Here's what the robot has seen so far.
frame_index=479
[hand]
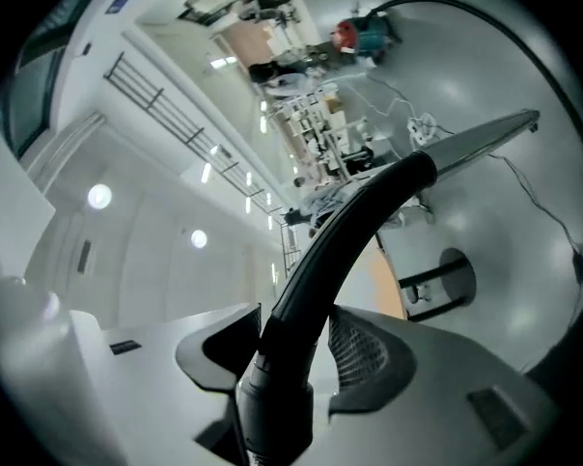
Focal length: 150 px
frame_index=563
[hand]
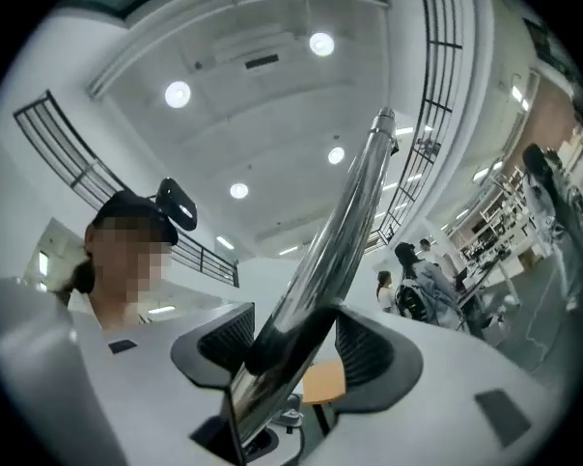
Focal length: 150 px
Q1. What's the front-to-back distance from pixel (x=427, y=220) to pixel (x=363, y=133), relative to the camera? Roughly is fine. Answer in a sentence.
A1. My estimate is 1.0m.

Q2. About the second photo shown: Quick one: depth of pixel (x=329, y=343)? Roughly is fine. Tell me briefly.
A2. About 2.8m from the camera.

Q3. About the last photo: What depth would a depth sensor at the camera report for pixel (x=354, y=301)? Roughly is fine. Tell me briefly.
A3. Approximately 3.7m.

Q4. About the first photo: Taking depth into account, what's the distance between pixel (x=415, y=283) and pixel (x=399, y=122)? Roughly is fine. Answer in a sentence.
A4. They're about 1.7m apart.

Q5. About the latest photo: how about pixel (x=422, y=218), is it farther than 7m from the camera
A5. no

